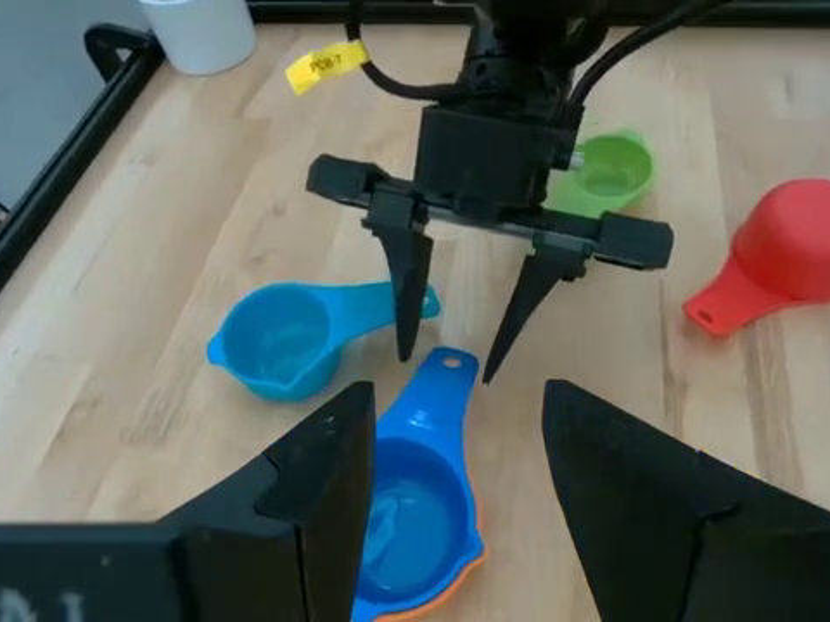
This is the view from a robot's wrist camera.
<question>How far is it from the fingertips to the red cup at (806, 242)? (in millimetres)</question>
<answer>About 328mm.</answer>
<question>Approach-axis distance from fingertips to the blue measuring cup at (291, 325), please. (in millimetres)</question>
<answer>About 252mm.</answer>
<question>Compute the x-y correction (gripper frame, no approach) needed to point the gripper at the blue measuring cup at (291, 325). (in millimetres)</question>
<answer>Left 89mm, down 78mm.</answer>
